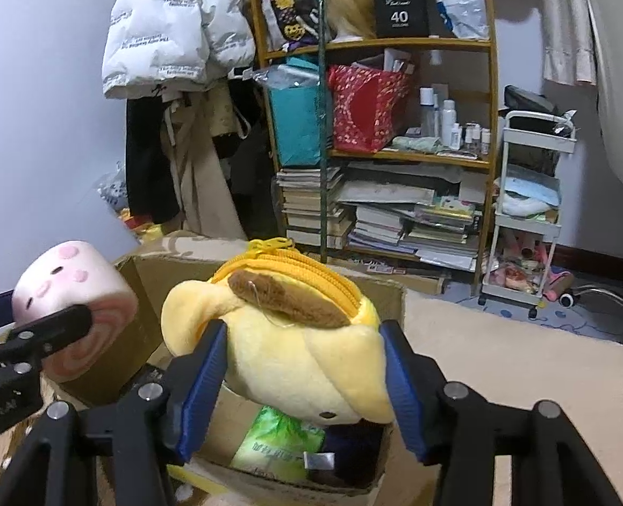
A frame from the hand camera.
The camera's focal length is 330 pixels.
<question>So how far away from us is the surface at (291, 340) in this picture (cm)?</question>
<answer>The surface at (291, 340) has a depth from the camera of 11.0 centimetres.</answer>
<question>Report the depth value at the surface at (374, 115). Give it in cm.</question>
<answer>The range from the camera to the surface at (374, 115) is 84.8 centimetres.</answer>
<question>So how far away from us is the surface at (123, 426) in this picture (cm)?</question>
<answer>From the viewpoint of this photo, the surface at (123, 426) is 5.8 centimetres away.</answer>
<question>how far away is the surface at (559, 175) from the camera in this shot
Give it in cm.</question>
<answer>Relative to the camera, the surface at (559, 175) sits at a depth of 86.7 centimetres.</answer>
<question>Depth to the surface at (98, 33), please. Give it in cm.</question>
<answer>In this image, the depth of the surface at (98, 33) is roughly 86.2 centimetres.</answer>
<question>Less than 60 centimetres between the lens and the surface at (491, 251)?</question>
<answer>no</answer>
